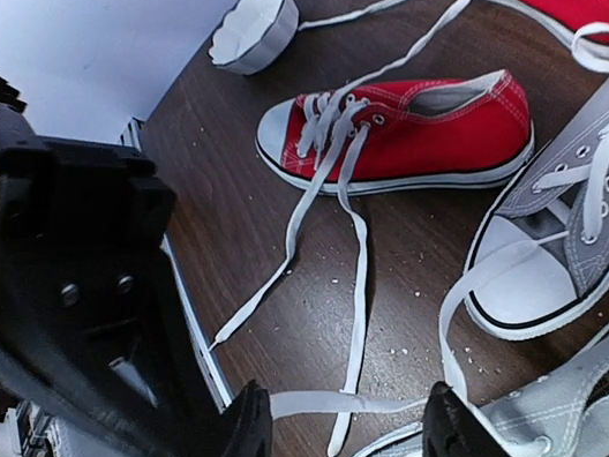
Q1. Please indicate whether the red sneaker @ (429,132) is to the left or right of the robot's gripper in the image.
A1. Right

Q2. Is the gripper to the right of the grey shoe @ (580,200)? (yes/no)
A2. No

